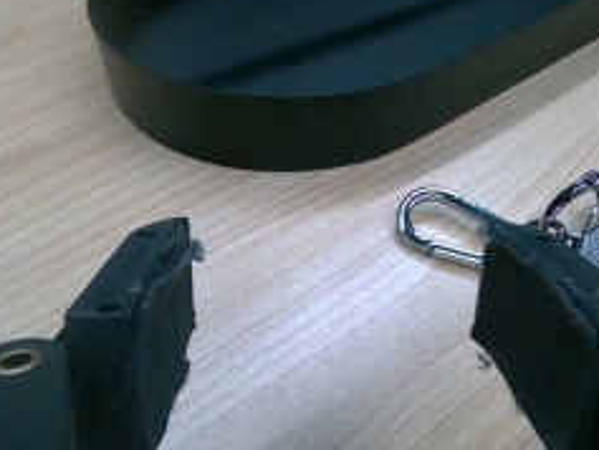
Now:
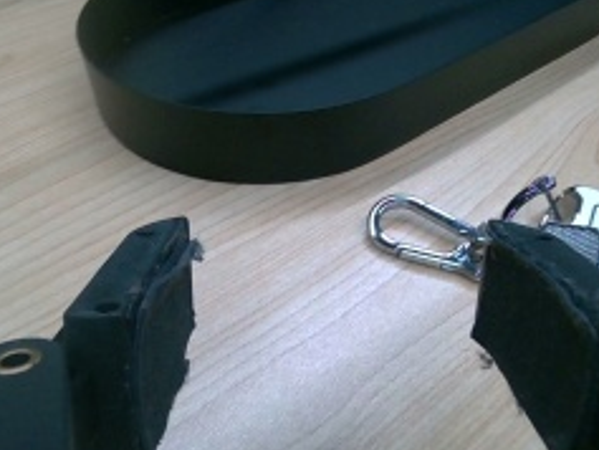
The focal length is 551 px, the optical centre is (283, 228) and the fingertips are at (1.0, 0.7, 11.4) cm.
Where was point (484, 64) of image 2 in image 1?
[526, 43]
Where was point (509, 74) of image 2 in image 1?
[551, 54]
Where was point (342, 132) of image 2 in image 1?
[369, 117]
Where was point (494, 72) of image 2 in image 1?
[534, 51]
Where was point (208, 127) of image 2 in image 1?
[224, 110]
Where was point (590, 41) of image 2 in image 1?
out of view
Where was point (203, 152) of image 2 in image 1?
[220, 137]
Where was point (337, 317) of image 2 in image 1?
[363, 320]
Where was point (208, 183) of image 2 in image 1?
[226, 170]
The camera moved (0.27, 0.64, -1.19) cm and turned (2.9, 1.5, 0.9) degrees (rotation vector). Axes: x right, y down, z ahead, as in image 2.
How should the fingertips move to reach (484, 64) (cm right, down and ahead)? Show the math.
Same point in image 1: (526, 43)
Lens distortion: small
Corrected for the turn = (526, 43) rotated by (-2.9, -1.5, -0.9) degrees = (503, 72)
Shift in x = 503 - 484 = 19 px
Pixels from centre = 503 - 283 = 220 px
Depth = (focal length × move right - pixels from centre × move ahead) / shift = (551 × 0.27 - 220 × (-1.19)) / 19 = (148.77 - (-261.8)) / 19 = 410.57 / 19 = 21.6 cm
Right of the camera = (x - centre x) × depth / focal length = (484 - 283) × 21.6 / 551 = 7.9 cm
Down from the camera = (y - centre y) × depth / focal length = (64 - 228) × 21.6 / 551 = -6.4 cm
From the fingertips = (right, down, depth) - fingertips = (7.9, -6.4, 21.6) - (1.0, 0.7, 11.4) = (6.9, -7.1, 10.2) cm
Is that point where the fingertips would close? no
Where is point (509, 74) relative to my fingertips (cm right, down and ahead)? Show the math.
Same point in image 1: (551, 54)
Lens distortion: small
Corrected for the turn = (551, 54) rotated by (-2.9, -1.5, -0.9) degrees = (527, 82)
Shift in x = 527 - 509 = 18 px
Pixels from centre = 527 - 283 = 244 px
Depth = (focal length × move right - pixels from centre × move ahead) / shift = (551 × 0.27 - 244 × (-1.19)) / 18 = (148.77 - (-290.36)) / 18 = 439.13 / 18 = 24.4 cm
Right of the camera = (x - centre x) × depth / focal length = (509 - 283) × 24.4 / 551 = 10.0 cm
Down from the camera = (y - centre y) × depth / focal length = (74 - 228) × 24.4 / 551 = -6.8 cm
From the fingertips = (right, down, depth) - fingertips = (10.0, -6.8, 24.4) - (1.0, 0.7, 11.4) = (9.0, -7.5, 13.0) cm
Is that point where the fingertips would close? no
